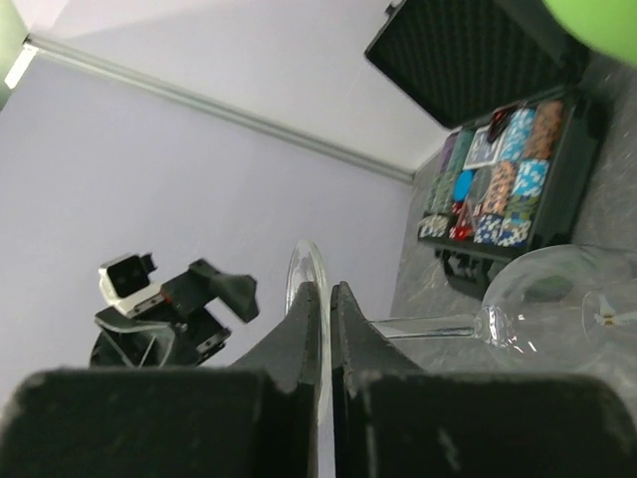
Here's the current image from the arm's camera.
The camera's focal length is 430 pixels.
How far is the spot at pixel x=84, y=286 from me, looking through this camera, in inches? Approximately 34.7 in
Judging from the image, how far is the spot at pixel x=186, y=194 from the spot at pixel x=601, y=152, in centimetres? Approximately 79.9 cm
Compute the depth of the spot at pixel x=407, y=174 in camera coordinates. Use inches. Approximately 43.8 in
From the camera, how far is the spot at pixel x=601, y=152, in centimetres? Approximately 47.2 cm
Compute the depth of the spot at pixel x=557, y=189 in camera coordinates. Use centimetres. Approximately 46.6 cm
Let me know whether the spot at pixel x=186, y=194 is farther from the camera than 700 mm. Yes
